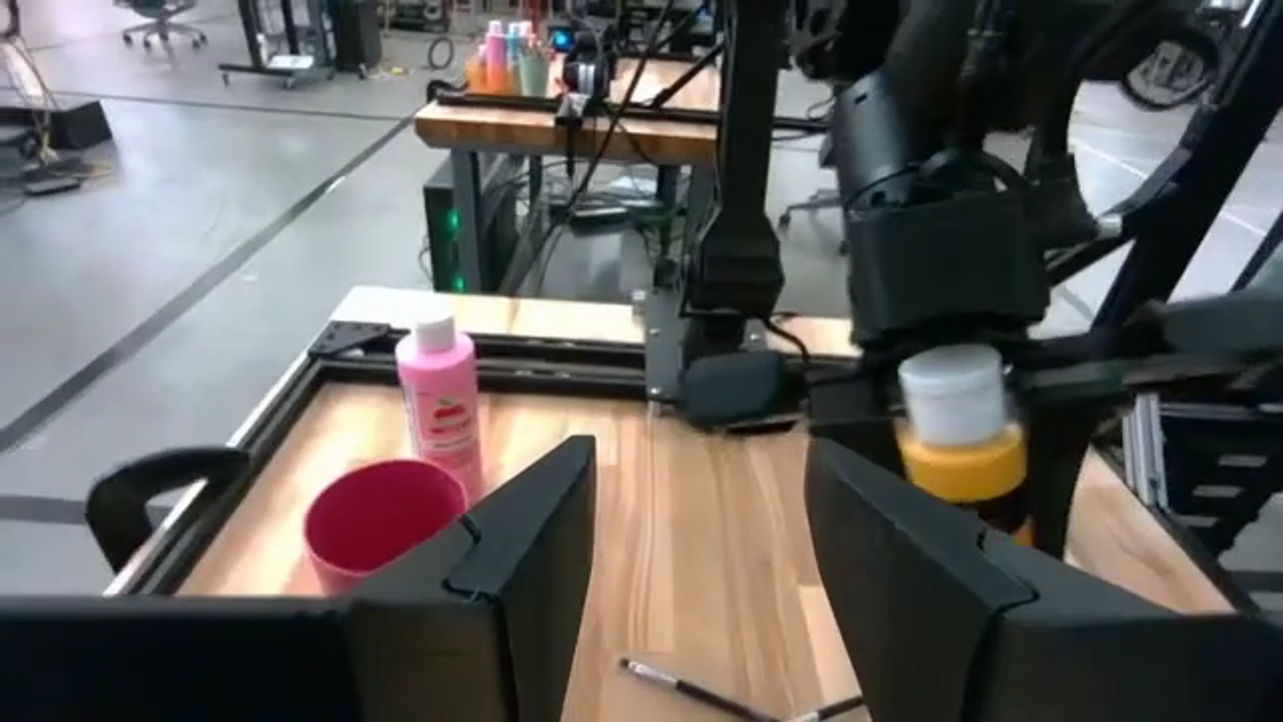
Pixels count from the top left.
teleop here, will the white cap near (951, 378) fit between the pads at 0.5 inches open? No.
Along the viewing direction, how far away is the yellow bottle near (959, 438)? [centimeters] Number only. 19.0
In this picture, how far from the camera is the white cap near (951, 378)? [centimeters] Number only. 18.7
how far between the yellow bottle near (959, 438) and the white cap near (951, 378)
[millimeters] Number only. 19
